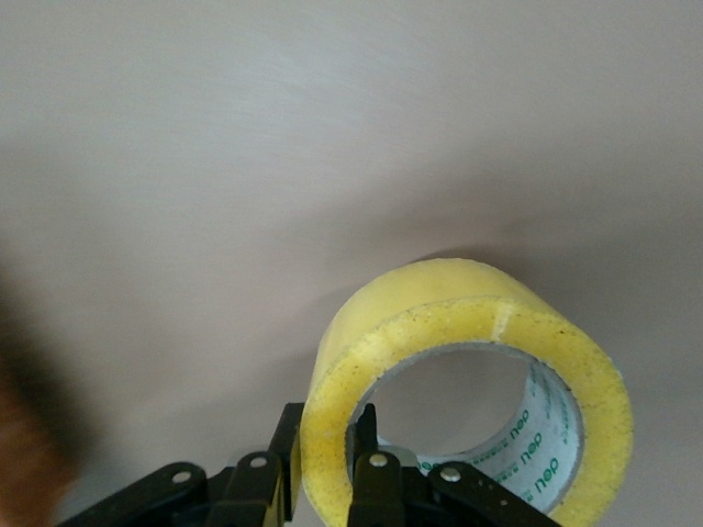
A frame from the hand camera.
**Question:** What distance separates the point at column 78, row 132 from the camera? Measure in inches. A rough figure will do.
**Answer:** 8 inches

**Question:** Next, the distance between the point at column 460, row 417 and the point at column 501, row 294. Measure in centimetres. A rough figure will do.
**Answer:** 12 centimetres

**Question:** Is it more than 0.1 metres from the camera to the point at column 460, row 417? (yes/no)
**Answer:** yes

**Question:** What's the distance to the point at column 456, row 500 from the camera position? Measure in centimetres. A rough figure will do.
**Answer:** 10 centimetres

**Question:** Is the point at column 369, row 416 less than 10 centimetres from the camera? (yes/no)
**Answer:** no

